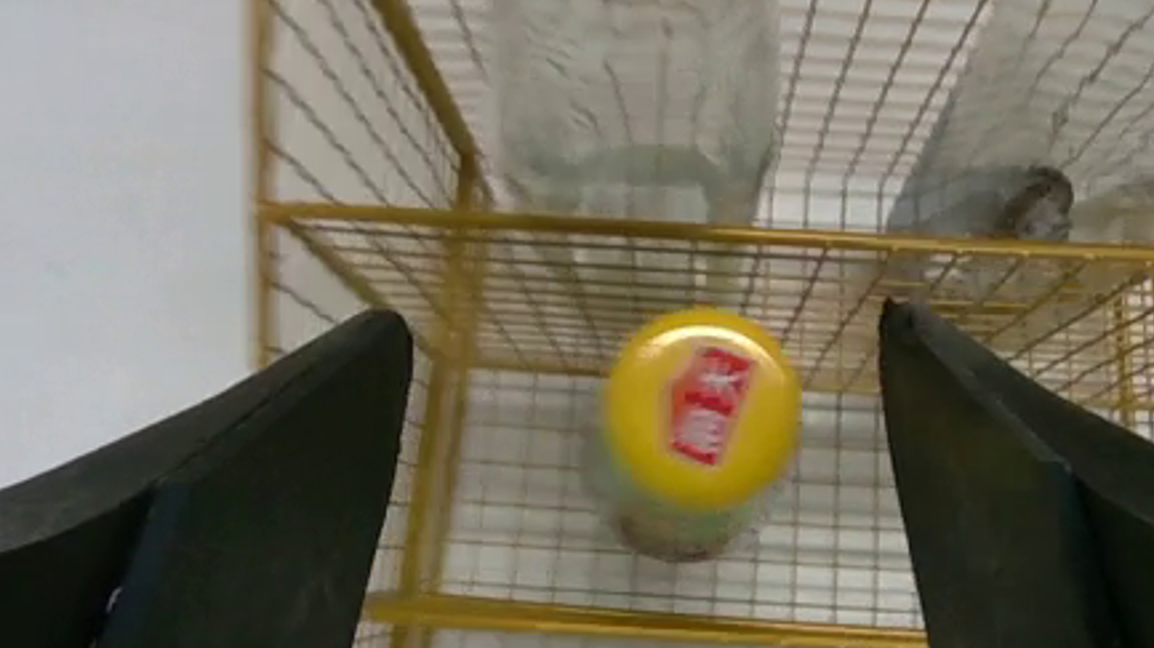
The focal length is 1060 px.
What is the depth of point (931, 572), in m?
0.12
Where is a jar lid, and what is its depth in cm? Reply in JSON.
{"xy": [702, 393], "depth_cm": 16.7}
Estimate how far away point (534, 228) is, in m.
0.21
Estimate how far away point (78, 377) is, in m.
0.40
